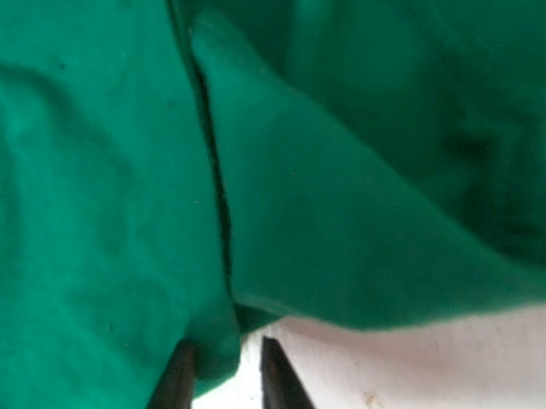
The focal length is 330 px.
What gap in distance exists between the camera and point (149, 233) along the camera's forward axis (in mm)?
96

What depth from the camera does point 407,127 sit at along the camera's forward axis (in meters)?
0.09

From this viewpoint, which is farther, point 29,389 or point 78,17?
point 29,389

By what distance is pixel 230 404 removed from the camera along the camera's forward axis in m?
0.12

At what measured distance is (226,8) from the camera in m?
0.08

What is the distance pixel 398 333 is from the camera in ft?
0.34

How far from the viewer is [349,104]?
8.5 centimetres

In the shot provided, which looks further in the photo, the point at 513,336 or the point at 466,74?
the point at 513,336

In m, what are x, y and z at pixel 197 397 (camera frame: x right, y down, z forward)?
(-0.027, 0.062, 0.116)

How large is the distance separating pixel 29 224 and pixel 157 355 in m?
0.06

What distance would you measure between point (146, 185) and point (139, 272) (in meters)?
0.03

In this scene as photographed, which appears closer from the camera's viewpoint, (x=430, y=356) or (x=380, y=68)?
(x=380, y=68)

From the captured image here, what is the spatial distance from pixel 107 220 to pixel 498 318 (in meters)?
0.11

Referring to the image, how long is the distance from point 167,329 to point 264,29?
0.289ft

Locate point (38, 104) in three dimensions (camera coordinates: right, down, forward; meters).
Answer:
(-0.069, -0.028, 0.085)

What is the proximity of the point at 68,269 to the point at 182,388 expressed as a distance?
5.4cm

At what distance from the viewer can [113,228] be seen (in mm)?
96

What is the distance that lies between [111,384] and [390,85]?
0.394 feet

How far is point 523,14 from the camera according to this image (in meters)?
0.08

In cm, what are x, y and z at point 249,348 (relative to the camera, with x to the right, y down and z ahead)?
(-0.9, 4.4, 11.3)

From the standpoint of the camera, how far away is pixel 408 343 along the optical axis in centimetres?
10.5
